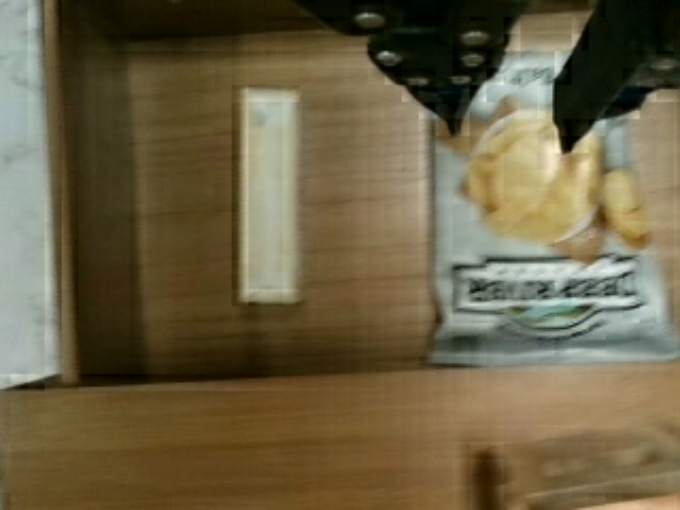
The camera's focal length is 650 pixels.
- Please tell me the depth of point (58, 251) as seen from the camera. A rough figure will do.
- About 32 cm.
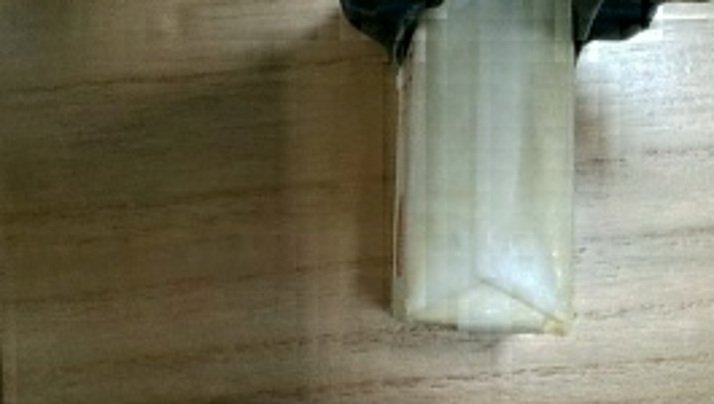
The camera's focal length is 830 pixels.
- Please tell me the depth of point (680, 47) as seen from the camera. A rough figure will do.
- About 19 cm.
